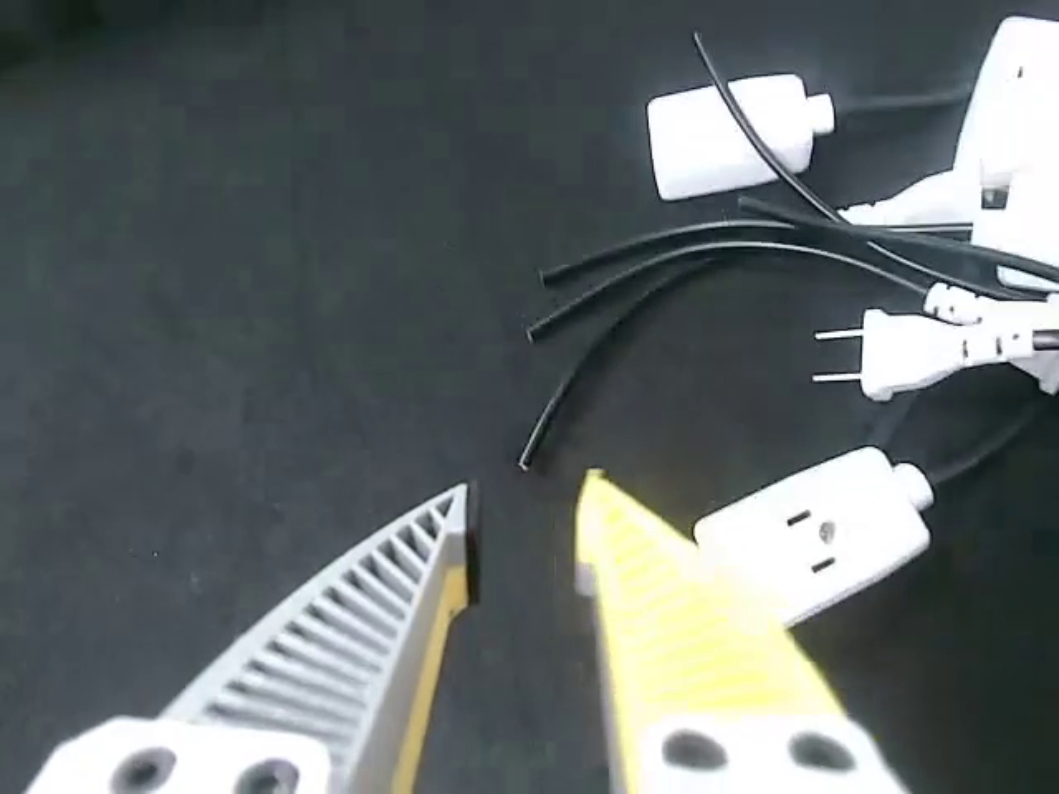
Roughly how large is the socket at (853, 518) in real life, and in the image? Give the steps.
True size ≈ 4.6 cm
Edges: (750, 570), (927, 482)
Size in pixels = sqrt((927 - 750)^2 + (570 - 482)^2) = 198 px
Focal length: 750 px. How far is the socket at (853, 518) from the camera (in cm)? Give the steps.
Depth = focal length * true size / size in pixels = 750 * 4.6 / 198 = 17.4 cm
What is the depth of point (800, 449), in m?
0.202
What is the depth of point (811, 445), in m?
0.202
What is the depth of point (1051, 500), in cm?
18.3
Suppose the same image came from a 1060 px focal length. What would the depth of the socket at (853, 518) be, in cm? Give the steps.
Depth = focal length * true size / size in pixels = 1060 * 4.6 / 198 = 24.6 cm
